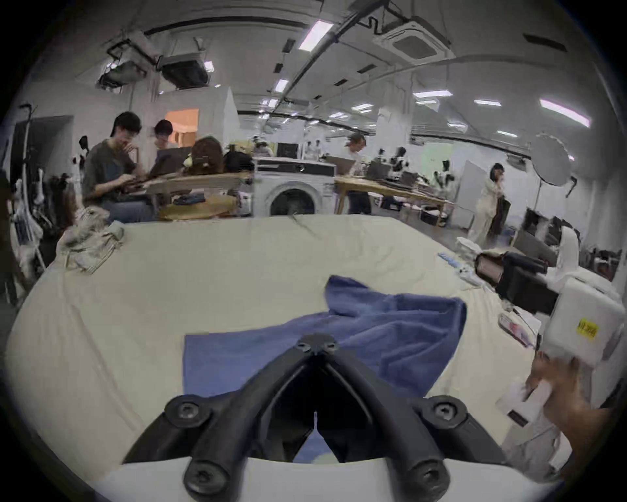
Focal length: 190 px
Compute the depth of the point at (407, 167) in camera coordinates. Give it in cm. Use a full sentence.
The range from the camera to the point at (407, 167) is 359.6 cm.
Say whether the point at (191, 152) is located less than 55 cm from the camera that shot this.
Nope
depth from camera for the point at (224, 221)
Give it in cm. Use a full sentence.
From the viewpoint of this photo, the point at (224, 221) is 77.8 cm away.
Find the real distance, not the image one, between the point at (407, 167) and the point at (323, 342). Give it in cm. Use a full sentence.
The estimated distance from the point at (323, 342) to the point at (407, 167) is 453.5 cm.
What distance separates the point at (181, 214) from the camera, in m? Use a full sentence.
Measured from the camera, the point at (181, 214) is 1.184 m away.
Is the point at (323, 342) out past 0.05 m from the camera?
Yep
